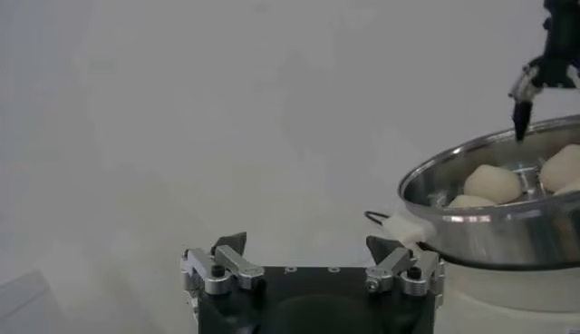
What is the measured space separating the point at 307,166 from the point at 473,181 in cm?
32.1

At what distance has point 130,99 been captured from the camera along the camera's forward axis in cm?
61.7

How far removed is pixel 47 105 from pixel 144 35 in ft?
0.809

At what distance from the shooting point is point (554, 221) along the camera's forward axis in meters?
0.288

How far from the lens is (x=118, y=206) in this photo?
0.639 m

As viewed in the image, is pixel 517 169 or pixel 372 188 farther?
pixel 372 188

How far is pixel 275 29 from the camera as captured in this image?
0.620 meters

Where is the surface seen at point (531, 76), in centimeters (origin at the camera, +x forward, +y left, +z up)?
(38.4, -31.3, 11.9)

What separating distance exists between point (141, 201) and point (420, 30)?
70.9cm

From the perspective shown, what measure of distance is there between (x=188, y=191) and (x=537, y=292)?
1.949 ft

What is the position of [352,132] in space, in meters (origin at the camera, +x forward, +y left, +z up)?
(0.659, -0.136, 0.078)

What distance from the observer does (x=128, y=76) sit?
2.010 feet

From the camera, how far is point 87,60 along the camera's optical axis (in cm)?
60.5

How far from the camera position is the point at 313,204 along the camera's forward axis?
0.671 m

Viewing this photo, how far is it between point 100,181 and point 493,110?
0.891 meters

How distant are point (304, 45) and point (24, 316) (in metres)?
0.746

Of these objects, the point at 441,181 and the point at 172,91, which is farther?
the point at 172,91

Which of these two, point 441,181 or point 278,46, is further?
point 278,46

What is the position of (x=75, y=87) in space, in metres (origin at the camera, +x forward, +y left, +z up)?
(0.608, 0.445, 0.166)

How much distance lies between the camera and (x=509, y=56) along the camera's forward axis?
2.187ft

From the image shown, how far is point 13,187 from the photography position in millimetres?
621
